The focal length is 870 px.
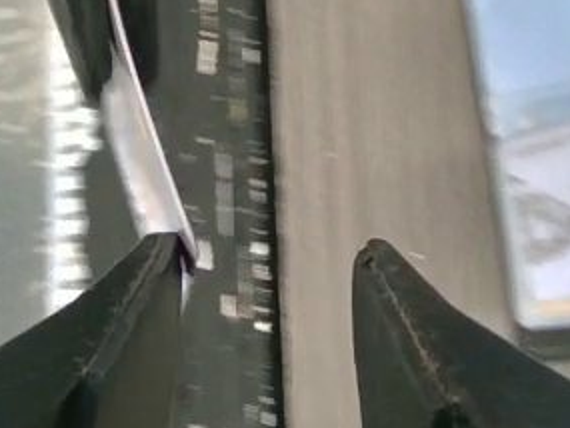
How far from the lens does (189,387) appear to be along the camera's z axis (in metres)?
0.370

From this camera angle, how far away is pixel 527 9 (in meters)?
0.289

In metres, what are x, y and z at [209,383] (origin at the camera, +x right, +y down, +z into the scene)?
(-0.031, 0.069, 0.364)

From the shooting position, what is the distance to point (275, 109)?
35.8cm

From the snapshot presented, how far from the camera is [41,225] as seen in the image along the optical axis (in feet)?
1.403

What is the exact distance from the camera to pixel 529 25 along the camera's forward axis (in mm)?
288

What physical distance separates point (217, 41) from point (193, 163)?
5.5cm

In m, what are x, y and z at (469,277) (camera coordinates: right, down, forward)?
(0.064, 0.021, 0.304)

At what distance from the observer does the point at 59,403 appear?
0.079m

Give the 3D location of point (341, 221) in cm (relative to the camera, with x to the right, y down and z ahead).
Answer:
(2.2, 0.2, 33.6)

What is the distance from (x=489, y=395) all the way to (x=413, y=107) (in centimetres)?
24.9

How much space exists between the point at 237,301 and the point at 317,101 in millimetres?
88

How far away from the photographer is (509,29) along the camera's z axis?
0.292m

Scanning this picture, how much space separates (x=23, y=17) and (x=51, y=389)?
0.404 m

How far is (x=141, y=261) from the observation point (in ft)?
0.425

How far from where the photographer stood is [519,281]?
0.282 m

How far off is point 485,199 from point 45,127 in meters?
0.233

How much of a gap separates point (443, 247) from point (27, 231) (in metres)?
0.222
